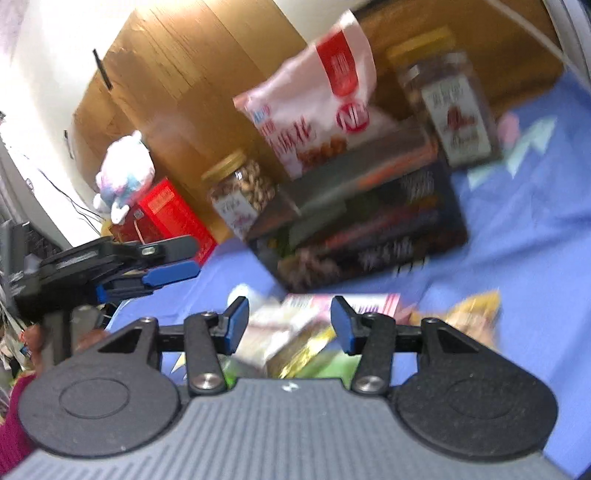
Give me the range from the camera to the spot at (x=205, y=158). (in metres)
roughly 0.530 metres
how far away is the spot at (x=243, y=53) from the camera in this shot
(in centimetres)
roughly 37.0 centimetres
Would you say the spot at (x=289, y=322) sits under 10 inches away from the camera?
yes
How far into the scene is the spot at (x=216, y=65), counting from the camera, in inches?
roughly 15.4 inches
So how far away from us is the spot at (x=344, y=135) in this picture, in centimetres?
roughly 32.4 centimetres
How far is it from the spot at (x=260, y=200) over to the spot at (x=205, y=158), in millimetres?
roughly 174 millimetres
